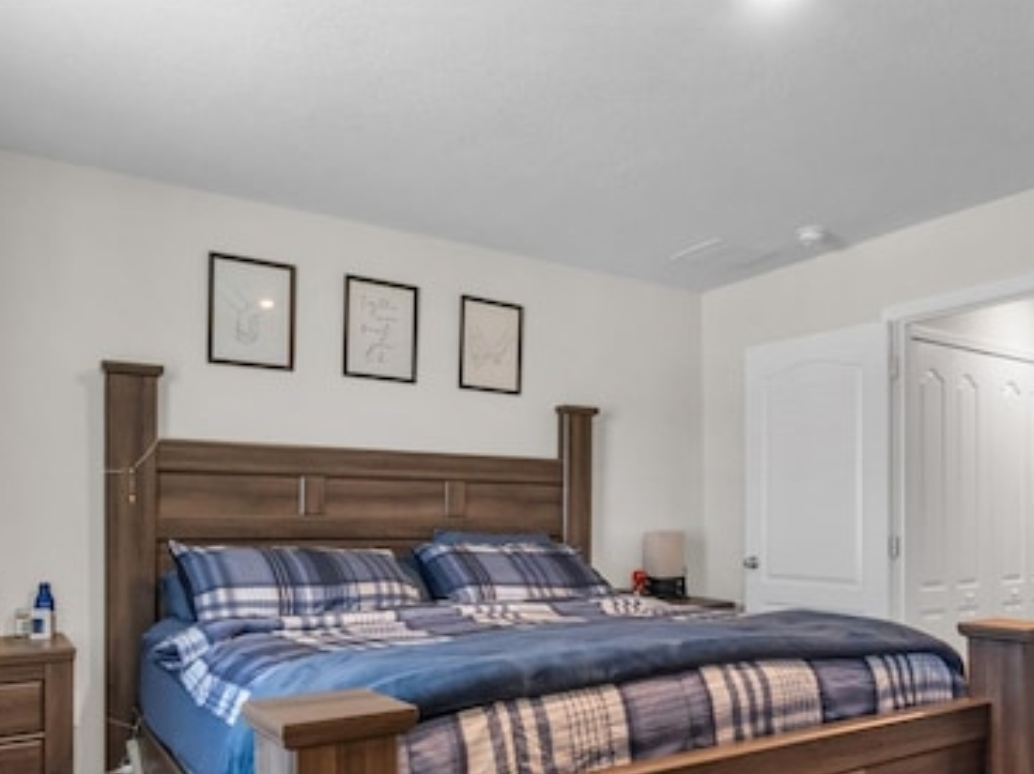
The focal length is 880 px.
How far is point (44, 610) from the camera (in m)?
2.90
